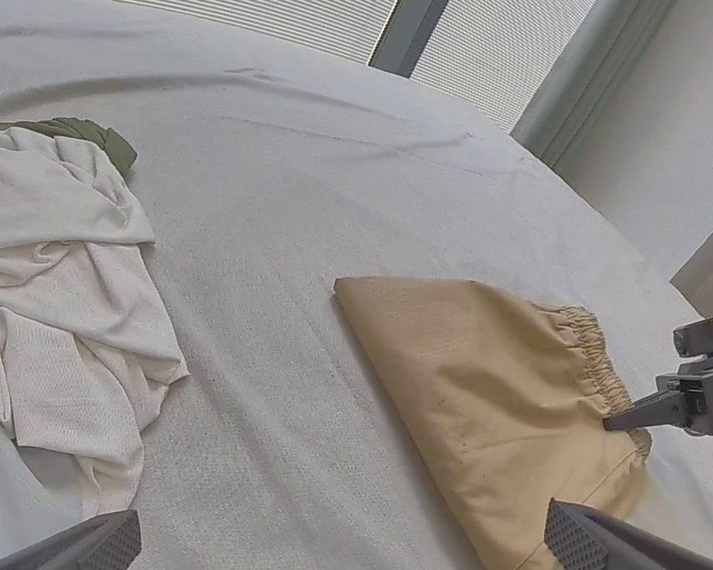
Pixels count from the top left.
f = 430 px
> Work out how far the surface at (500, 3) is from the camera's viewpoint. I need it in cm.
about 134.7 cm
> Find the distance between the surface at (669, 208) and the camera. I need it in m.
about 1.648 m
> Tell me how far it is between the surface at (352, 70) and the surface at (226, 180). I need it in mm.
about 834 mm
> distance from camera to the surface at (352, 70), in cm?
about 109.6 cm
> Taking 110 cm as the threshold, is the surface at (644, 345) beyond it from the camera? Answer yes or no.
no
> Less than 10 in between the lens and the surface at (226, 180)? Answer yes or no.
no
